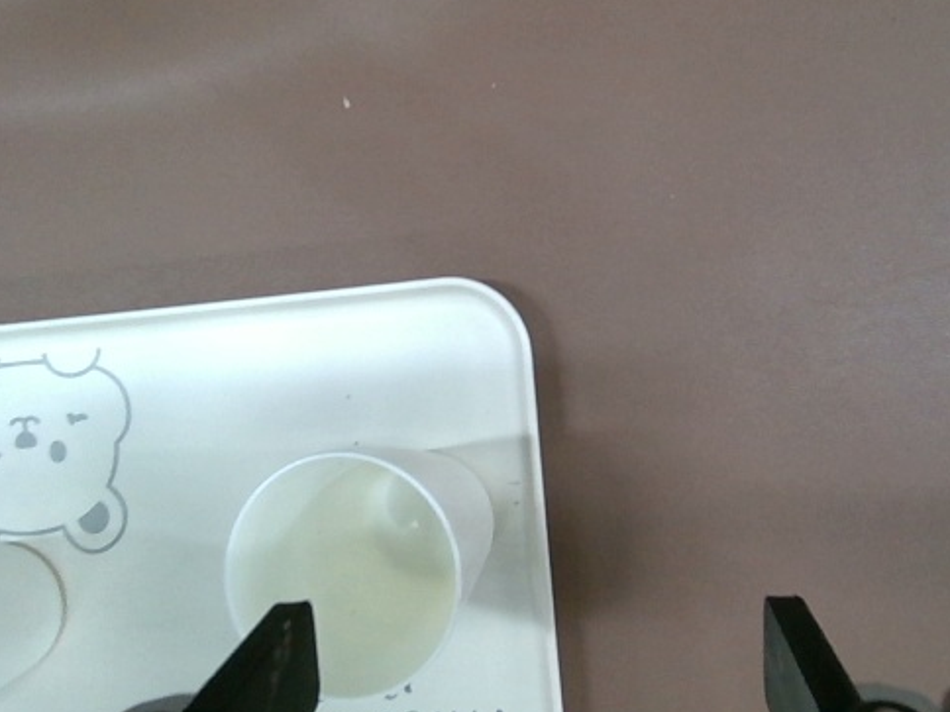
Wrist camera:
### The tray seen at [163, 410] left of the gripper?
yes

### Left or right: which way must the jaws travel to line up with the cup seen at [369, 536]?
Looks like left.

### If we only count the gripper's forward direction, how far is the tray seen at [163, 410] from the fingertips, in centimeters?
17.2 centimeters more.

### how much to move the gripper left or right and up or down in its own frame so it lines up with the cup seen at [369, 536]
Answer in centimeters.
It's 8.0 centimeters left and 4.2 centimeters down in the gripper's frame.

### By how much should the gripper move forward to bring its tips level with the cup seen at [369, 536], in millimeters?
Still 150 millimeters.

